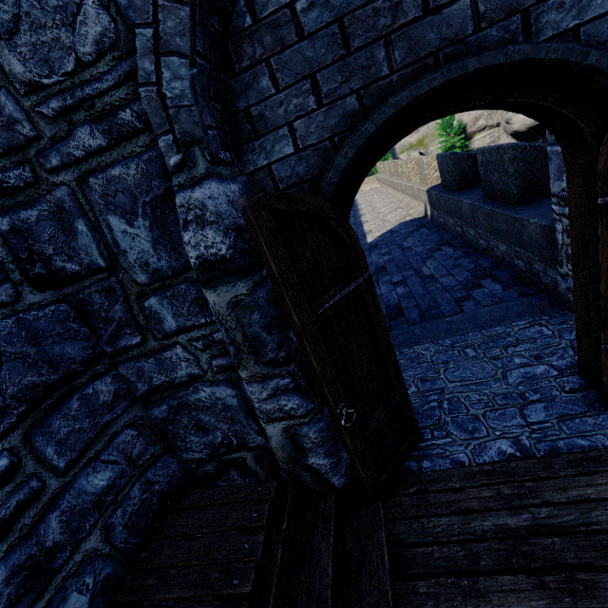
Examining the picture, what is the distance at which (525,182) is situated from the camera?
16.4ft

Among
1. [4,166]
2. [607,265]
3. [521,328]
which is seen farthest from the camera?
[521,328]

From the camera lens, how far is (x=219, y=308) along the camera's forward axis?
1.96 meters

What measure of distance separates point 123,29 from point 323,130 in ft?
3.98

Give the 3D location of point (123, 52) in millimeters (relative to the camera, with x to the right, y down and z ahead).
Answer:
(-991, -1384, 1674)

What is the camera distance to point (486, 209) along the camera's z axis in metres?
5.63

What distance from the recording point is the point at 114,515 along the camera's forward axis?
225 cm

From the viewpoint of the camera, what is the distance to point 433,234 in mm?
8961

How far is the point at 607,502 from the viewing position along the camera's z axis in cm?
204

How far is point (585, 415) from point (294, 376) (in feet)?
8.43

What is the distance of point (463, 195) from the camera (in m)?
7.27

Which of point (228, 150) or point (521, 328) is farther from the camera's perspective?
point (521, 328)

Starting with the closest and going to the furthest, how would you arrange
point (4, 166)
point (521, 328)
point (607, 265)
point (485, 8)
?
point (485, 8) < point (4, 166) < point (607, 265) < point (521, 328)

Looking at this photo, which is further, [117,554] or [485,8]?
[117,554]

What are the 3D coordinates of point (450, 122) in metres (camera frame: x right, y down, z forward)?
(22.62, -28.03, 46.84)

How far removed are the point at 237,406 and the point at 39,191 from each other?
6.94 ft

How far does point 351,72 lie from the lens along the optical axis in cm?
190

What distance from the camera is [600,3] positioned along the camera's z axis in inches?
64.5

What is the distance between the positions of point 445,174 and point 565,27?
7430 mm

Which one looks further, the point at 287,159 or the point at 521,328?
the point at 521,328

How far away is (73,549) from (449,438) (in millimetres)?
3035

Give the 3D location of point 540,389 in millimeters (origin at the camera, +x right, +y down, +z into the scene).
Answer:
(2330, 848, 3000)

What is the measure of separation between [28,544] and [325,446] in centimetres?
189
